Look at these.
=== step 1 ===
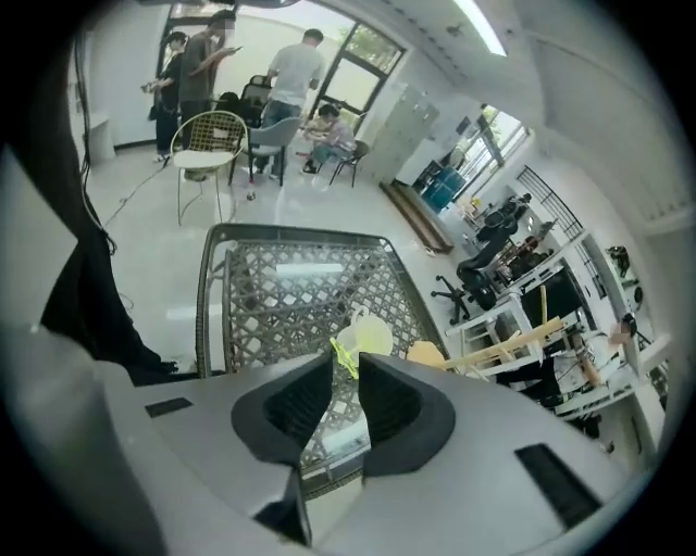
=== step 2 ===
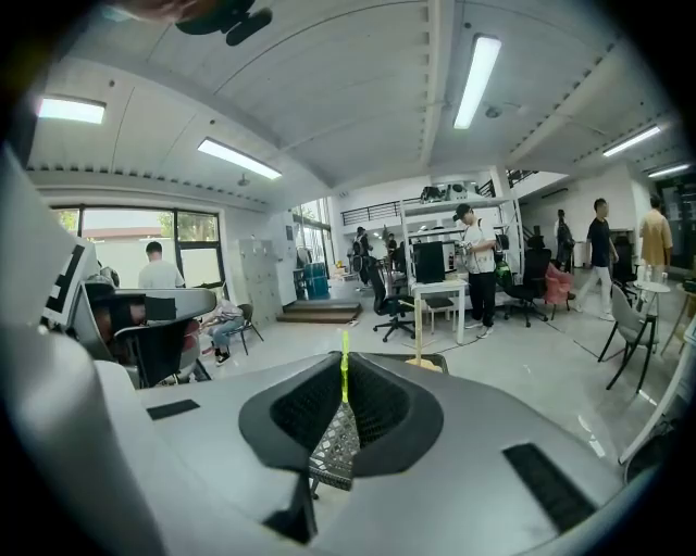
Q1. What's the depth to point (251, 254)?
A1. It's about 2878 mm away.

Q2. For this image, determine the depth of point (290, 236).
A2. I'd say 4691 mm.

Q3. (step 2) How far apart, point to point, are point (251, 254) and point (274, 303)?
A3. Roughly 1132 mm.

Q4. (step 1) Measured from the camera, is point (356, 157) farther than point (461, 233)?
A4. no

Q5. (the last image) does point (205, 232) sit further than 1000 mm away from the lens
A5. yes

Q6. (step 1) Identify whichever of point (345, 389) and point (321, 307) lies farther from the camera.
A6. The more distant is point (321, 307).

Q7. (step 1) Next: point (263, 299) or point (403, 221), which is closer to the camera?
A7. Going with point (263, 299).

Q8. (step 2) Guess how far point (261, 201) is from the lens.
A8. 3459 mm, roughly.

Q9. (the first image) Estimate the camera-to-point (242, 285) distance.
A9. Point (242, 285) sits about 317 mm away.

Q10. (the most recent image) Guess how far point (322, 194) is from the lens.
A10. 3322 mm.

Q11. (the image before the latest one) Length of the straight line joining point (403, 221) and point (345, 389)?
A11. My estimate is 2597 mm.

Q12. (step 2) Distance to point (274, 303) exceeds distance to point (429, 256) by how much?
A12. Close to 1565 mm.

